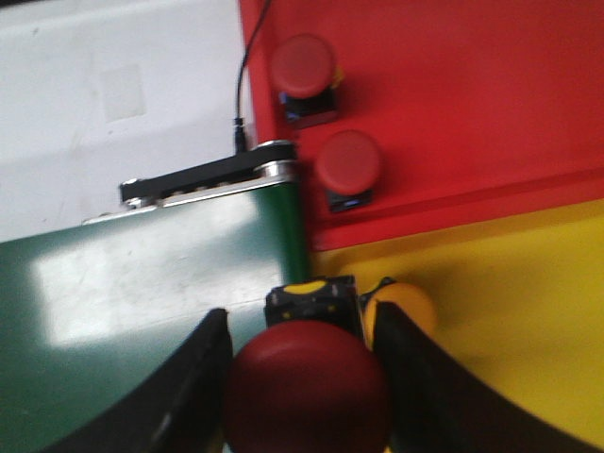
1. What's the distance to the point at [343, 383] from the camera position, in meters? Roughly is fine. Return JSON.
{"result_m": 0.09}
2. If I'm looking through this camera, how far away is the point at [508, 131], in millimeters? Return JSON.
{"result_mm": 338}
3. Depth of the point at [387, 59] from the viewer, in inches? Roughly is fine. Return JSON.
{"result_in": 14}
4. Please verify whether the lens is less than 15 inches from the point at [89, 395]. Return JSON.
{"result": true}
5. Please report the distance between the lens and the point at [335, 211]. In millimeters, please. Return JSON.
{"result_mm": 317}
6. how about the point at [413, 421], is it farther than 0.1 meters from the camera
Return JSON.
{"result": false}
